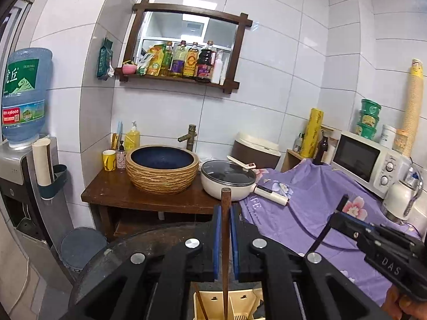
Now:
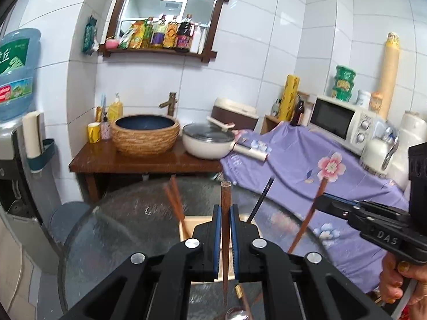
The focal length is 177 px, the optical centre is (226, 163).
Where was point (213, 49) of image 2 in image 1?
[235, 79]
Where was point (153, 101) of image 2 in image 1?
[171, 132]
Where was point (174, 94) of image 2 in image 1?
[193, 127]
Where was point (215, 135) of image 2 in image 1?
[236, 176]
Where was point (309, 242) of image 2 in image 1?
hidden
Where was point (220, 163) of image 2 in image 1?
[239, 205]
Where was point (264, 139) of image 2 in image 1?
[285, 179]
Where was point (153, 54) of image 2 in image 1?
[172, 82]
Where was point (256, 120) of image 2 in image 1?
[278, 157]
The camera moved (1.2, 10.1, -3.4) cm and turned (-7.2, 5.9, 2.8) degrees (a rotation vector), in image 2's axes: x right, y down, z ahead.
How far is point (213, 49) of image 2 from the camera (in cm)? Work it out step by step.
Match in image 1: (235, 79)
Lens distortion: too large to triangulate
Depth ≈ 101.9 cm
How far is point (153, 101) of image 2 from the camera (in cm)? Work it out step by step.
Match in image 1: (171, 132)
Lens distortion: too large to triangulate
Depth ≈ 105.3 cm
